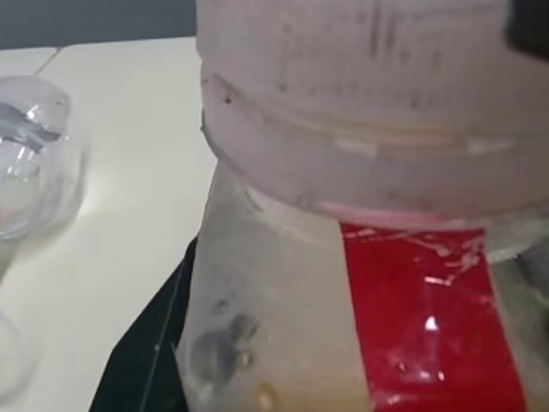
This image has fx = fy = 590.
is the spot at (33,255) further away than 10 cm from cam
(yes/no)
yes
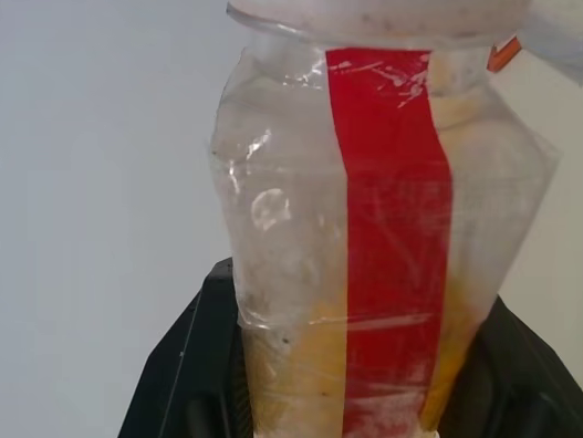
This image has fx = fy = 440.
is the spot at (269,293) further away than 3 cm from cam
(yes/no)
yes
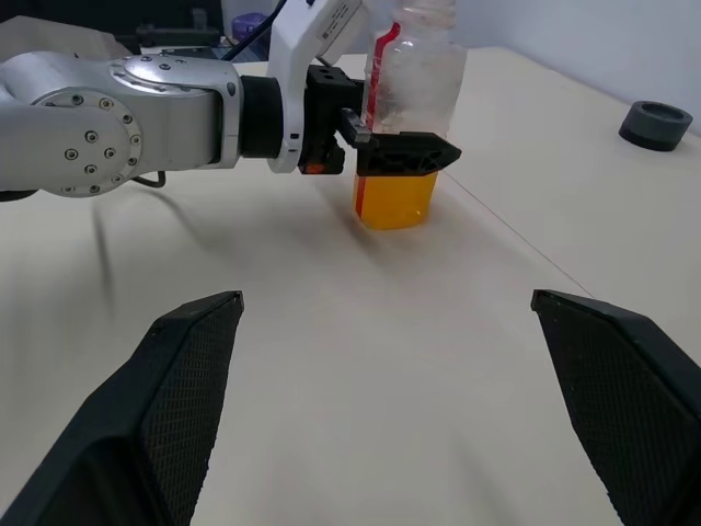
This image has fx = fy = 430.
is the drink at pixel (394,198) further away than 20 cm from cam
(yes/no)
yes
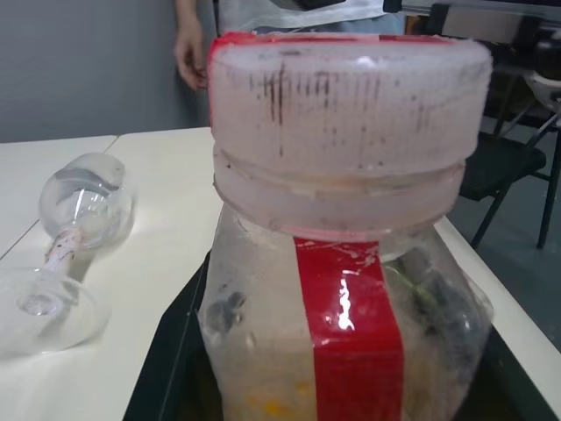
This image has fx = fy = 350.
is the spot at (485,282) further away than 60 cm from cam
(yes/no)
no
